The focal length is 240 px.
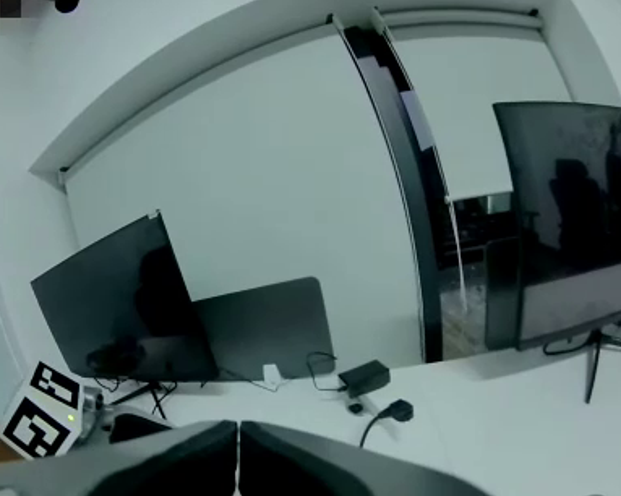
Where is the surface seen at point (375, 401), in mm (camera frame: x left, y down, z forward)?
(-131, 267, 398)

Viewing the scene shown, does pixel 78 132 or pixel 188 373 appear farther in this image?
pixel 78 132

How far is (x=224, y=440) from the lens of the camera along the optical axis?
2.99 inches

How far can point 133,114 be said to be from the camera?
763 mm

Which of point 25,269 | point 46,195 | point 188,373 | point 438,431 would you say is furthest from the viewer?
point 46,195

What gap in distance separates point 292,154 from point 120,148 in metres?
0.684

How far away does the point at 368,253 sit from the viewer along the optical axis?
725 mm

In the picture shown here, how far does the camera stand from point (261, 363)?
0.555 meters

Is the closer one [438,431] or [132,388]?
[438,431]

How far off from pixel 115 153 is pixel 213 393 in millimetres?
977

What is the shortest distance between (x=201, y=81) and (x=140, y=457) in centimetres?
99.9

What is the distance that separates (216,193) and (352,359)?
0.681 meters

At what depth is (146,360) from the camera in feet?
1.471

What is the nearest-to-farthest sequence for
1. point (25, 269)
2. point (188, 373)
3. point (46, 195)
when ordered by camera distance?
point (188, 373) → point (25, 269) → point (46, 195)

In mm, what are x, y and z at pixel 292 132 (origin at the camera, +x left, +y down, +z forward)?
(41, -345, 727)

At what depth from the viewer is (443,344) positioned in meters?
0.804

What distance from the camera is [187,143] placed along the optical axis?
0.750 metres

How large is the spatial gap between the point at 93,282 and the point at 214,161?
20.51 inches

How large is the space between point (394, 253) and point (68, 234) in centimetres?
133.7

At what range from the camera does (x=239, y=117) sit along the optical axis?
735mm

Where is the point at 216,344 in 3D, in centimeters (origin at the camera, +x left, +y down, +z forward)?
(23.5, 24.7, 56.1)

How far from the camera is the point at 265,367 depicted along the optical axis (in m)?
0.553

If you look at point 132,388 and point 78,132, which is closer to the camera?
point 132,388
